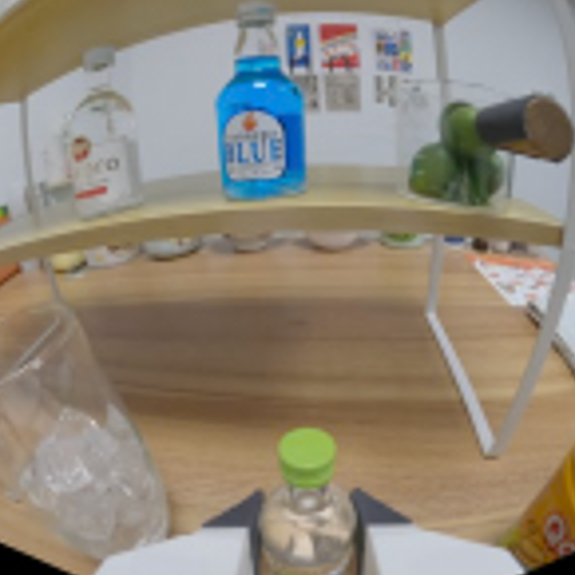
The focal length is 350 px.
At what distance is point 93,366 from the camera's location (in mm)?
110

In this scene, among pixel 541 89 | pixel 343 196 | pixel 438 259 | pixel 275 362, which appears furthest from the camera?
pixel 541 89

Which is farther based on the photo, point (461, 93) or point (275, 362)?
point (275, 362)

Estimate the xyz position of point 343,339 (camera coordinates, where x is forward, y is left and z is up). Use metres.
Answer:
(0.332, -0.054, -0.050)

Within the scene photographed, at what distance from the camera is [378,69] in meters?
1.564

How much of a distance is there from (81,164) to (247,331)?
9.67 inches

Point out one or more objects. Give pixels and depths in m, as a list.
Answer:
- shelf (350, 208): 0.129 m
- green cap (307, 477): 0.082 m
- blue bottle (259, 120): 0.130 m
- red label (93, 192): 0.150 m
- dark bottle (521, 128): 0.073 m

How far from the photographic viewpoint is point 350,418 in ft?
0.772

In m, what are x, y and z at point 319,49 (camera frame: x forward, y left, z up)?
(1.549, -0.157, 1.314)

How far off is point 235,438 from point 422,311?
254mm

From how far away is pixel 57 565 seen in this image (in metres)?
0.117

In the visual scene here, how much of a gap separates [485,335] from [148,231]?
1.088ft

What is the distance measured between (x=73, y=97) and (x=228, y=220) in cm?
171.2

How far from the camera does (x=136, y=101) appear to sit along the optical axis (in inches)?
67.89

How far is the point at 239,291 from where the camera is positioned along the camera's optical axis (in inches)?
17.49

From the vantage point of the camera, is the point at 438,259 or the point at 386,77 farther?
the point at 386,77

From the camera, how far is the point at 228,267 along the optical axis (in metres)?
0.528

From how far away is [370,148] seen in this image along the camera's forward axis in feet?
5.766
